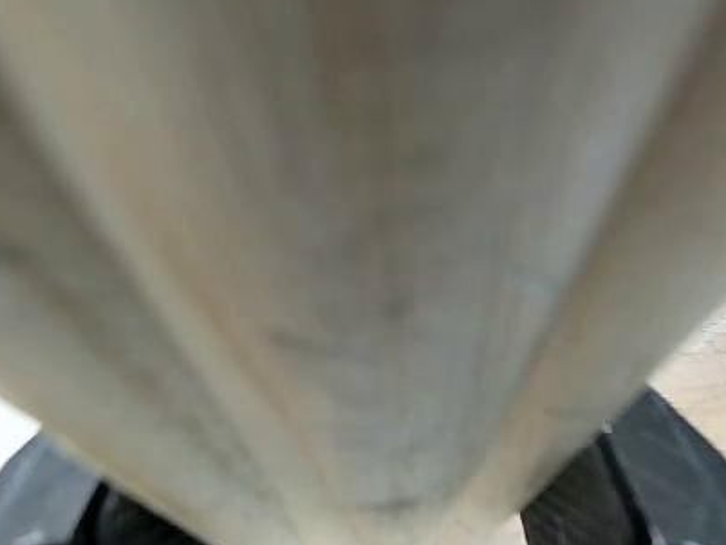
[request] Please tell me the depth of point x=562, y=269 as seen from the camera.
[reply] 1.8 in
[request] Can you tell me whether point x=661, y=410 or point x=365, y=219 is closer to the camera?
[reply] point x=365, y=219
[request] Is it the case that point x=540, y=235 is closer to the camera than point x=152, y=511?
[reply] yep
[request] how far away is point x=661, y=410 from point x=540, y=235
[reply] 1.4 in
